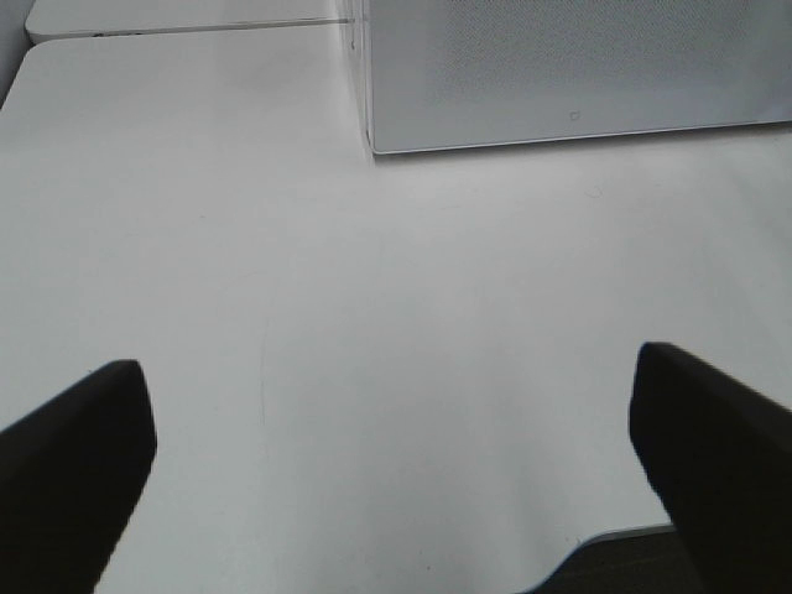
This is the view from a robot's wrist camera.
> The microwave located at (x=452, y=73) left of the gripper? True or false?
false
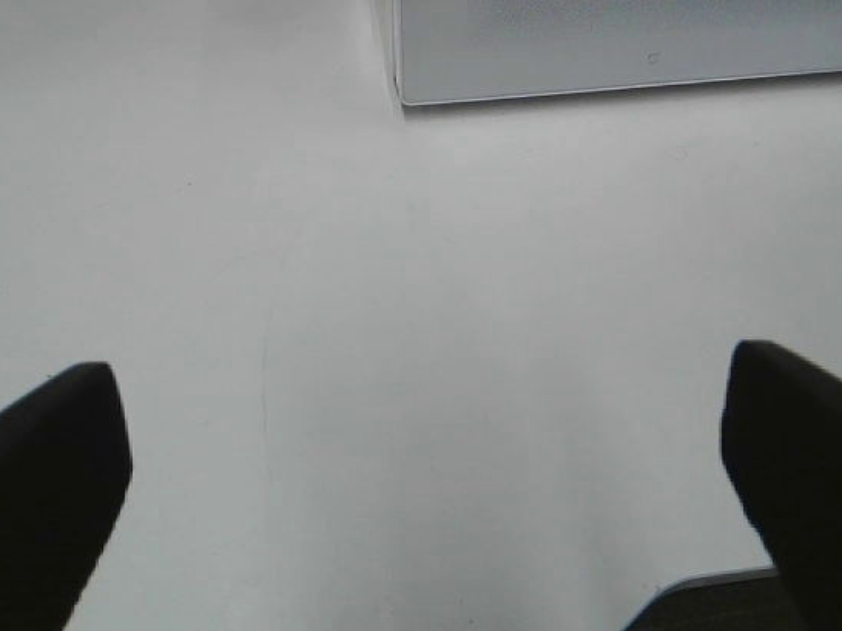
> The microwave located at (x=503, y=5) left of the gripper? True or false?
false
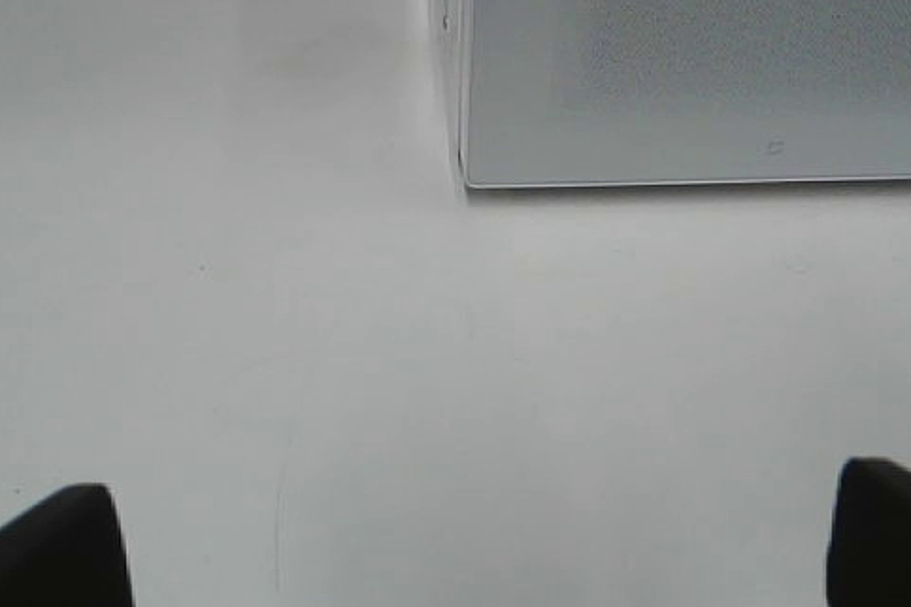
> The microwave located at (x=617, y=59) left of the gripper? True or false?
false
